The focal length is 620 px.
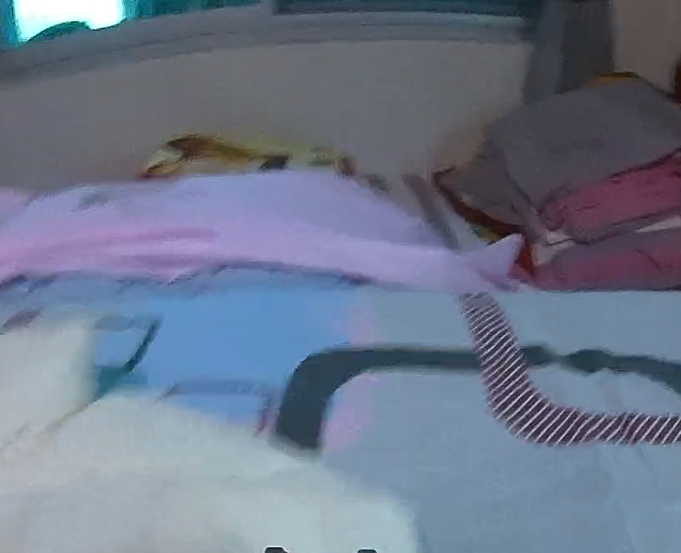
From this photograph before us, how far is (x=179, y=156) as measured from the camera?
136.8 centimetres

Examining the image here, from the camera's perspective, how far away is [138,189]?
2.439 feet

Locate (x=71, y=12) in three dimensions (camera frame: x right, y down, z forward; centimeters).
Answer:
(-74.9, -80.4, 158.2)

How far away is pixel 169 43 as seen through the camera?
5.205 feet

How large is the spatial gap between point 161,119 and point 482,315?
4.699 ft

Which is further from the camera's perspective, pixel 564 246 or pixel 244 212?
pixel 564 246

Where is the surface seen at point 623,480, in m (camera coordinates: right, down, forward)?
(0.138, 0.092, 0.267)

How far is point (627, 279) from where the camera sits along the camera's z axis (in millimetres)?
1046

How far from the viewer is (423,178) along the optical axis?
1670 millimetres

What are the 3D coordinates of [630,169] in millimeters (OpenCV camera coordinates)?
(558, -231, 1116)

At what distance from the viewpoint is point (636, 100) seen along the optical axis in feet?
4.238

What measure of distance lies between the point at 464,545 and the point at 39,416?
0.207 metres

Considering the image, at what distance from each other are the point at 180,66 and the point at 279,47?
0.874ft

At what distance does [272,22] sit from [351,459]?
153.7cm

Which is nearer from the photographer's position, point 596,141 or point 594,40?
point 596,141

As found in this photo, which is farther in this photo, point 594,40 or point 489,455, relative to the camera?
point 594,40

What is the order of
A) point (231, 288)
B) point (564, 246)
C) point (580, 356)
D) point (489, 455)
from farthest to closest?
1. point (564, 246)
2. point (231, 288)
3. point (580, 356)
4. point (489, 455)

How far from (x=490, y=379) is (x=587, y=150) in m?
1.034

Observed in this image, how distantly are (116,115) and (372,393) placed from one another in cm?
152.2

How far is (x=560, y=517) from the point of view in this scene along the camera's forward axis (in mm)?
249

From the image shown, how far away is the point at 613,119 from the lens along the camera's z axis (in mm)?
1263

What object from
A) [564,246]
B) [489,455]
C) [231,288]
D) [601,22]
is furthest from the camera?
[601,22]

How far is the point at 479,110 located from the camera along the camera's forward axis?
1674mm
